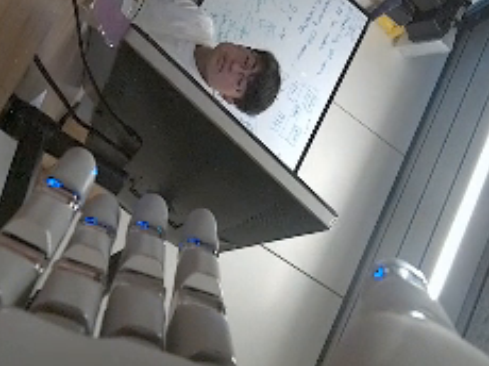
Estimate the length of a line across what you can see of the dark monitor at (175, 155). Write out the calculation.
Physical span ≈ 34.1 cm
Edges: (103, 86), (264, 241)
Span in the image = √((264 − 103)² + (241 − 86)²) = 223 px
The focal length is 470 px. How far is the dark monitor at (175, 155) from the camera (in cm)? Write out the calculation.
Distance = focal length × physical span ÷ span in the image = 470 × 34.1 ÷ 223 = 71.9 cm
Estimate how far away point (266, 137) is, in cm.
233.4
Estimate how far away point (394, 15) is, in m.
2.664
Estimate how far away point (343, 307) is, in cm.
261.8
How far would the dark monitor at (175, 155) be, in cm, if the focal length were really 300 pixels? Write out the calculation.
Distance = focal length × physical span ÷ span in the image = 300 × 34.1 ÷ 223 = 45.9 cm
